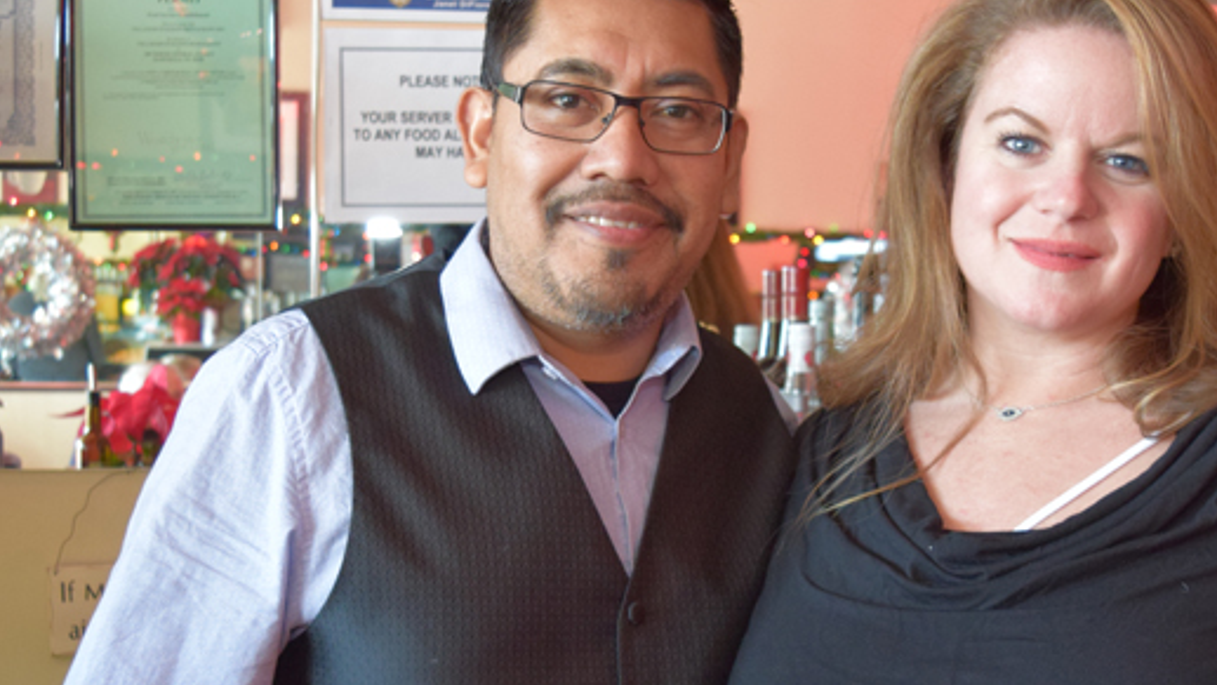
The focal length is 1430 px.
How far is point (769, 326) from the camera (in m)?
2.33
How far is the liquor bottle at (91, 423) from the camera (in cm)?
199.4
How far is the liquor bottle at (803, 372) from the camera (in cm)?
195.9
